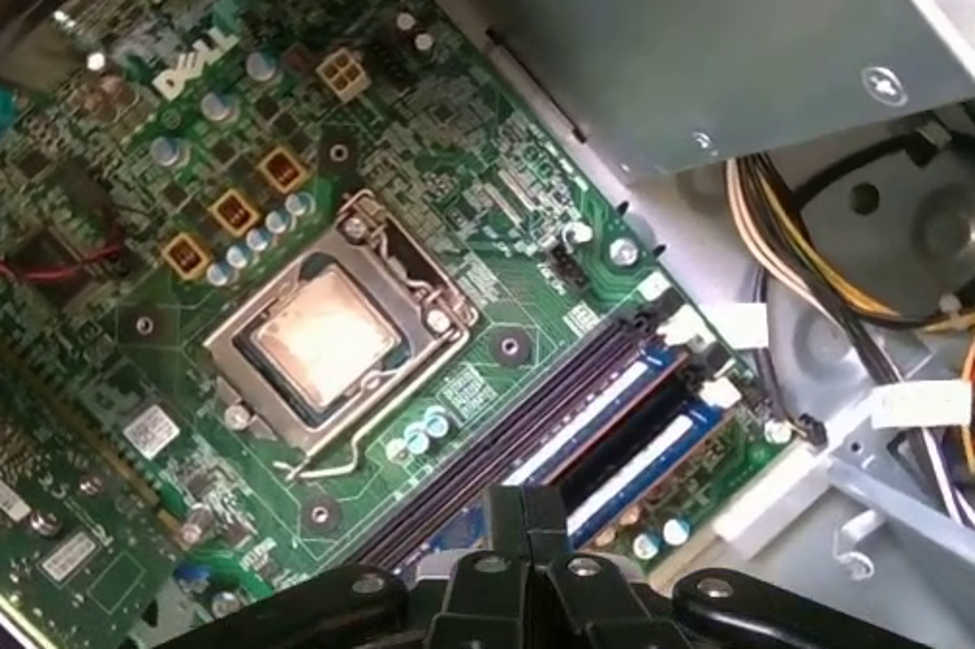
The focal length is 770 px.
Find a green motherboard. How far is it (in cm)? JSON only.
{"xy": [300, 252], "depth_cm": 21.8}
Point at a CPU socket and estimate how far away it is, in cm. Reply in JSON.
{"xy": [362, 319], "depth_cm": 21.8}
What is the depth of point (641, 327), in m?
0.21
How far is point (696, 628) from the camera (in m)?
0.10
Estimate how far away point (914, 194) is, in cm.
24.0
